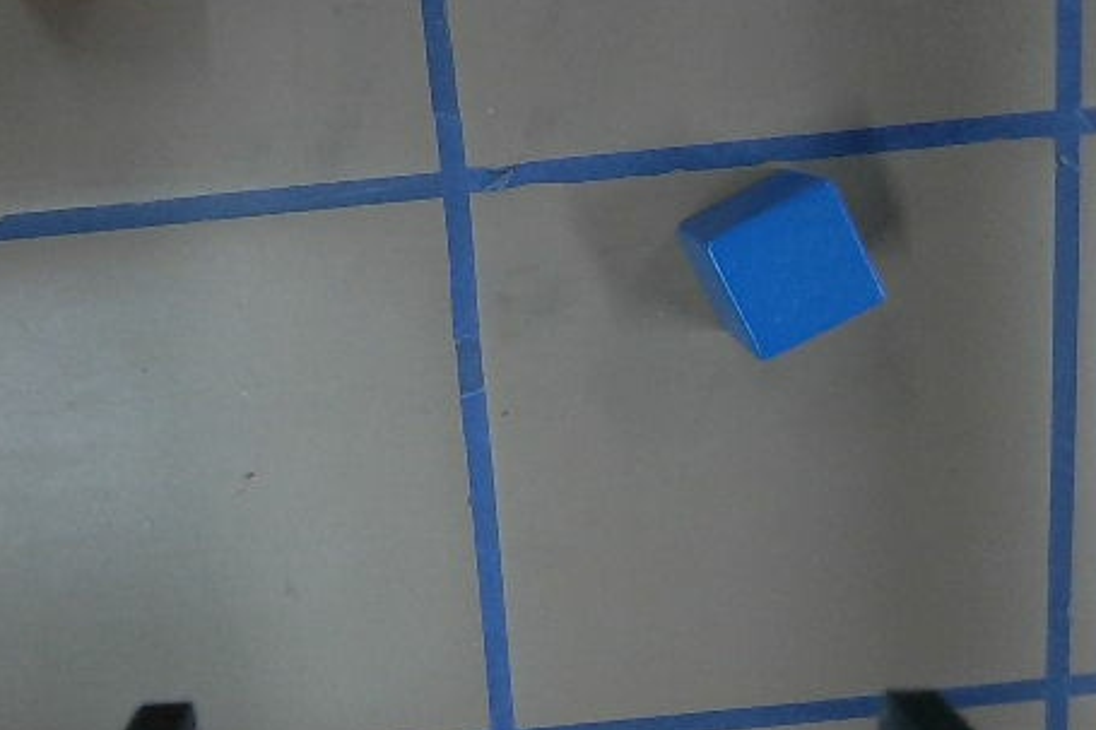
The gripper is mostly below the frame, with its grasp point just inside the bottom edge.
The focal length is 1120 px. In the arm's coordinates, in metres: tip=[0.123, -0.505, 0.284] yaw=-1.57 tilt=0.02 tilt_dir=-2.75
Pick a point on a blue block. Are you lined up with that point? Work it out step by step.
Blue block: pixel (776, 251)
Where the gripper would land: (473, 368)
Gap right in the picture ≈ 0.103 m
Gap up in the picture ≈ 0.048 m
Picture right, in the arm's axes = (cos(yaw), sin(yaw)) = (cos(-1.57), sin(-1.57)) = (0.001, -1.000)
Picture up, in the arm's axes = (-sin(yaw), cos(yaw)) = (1.000, 0.001)
Move = gap right * picture right + gap up * picture up = 0.103 * (0.001, -1.000) + 0.048 * (1.000, 0.001) = (0.048, -0.103) m
Goal = tip + move = (0.123, -0.505) + (0.048, -0.103) = (0.171, -0.608) m
Length of the move = sqrt(0.048^2 + (-0.103)^2) = 0.114 m
Lined up (within 0.02 m)? 0.114 >= 0.02, so no
